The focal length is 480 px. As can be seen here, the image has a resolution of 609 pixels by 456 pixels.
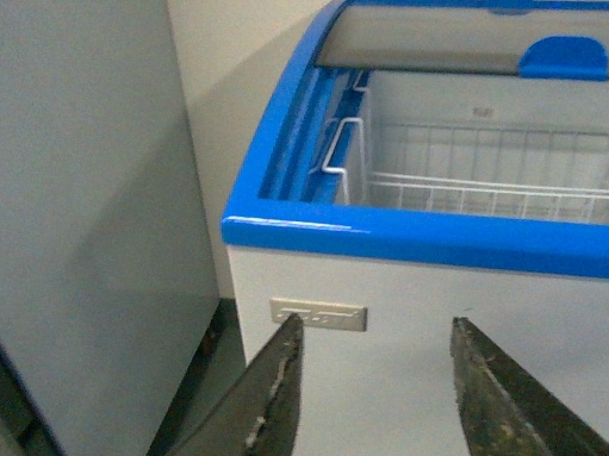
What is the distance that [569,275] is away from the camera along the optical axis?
0.29 meters

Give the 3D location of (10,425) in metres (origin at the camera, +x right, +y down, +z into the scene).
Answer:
(-0.351, 0.237, 0.584)

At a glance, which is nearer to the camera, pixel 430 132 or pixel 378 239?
pixel 378 239

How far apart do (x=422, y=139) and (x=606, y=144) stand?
303mm

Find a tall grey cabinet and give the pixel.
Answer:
(67, 204)

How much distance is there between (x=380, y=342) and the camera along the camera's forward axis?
359 mm

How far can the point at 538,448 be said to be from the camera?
6.4 cm

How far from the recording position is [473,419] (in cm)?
8.5

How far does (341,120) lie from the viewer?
54.5 centimetres

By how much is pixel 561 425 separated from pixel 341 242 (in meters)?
0.25

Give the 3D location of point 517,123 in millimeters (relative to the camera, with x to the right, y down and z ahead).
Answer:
(356, -175, 771)

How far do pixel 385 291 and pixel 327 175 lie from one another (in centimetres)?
14.3

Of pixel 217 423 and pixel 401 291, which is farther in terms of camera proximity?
pixel 401 291

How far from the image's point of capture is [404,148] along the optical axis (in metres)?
0.84

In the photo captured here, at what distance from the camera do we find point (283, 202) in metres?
0.33

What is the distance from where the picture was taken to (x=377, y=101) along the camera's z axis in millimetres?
789

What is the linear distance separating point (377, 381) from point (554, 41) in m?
0.35
